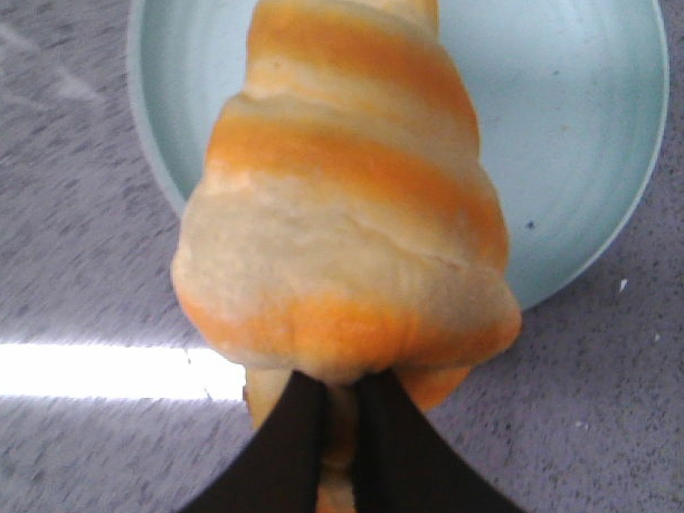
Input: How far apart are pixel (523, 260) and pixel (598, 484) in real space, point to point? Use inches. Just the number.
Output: 4.1
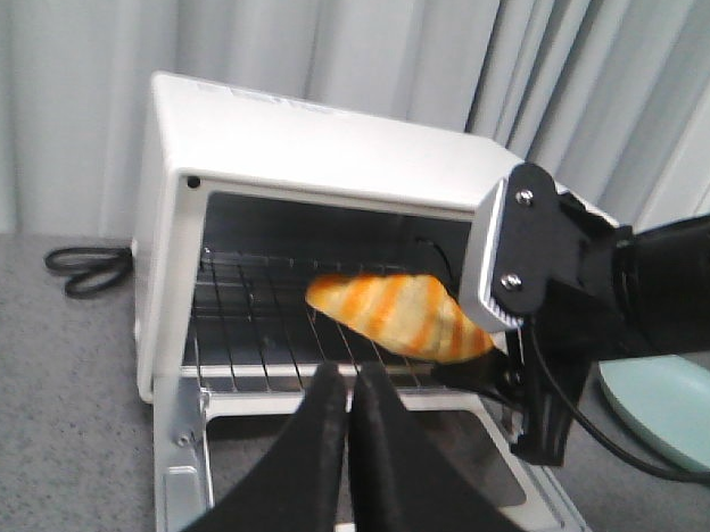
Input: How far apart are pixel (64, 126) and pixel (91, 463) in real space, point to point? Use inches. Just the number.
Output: 13.4
